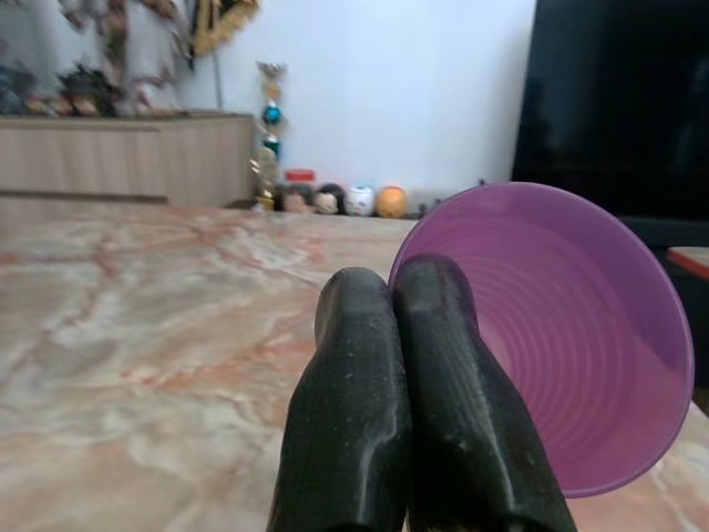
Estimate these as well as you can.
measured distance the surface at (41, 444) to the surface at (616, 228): 13.2 inches
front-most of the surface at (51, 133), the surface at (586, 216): The surface at (586, 216)
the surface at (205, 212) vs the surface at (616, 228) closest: The surface at (616, 228)
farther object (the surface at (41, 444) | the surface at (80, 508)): The surface at (41, 444)
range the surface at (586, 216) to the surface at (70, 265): 25.2 inches
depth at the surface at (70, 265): 23.1 inches
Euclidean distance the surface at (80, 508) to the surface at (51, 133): 40.0 inches
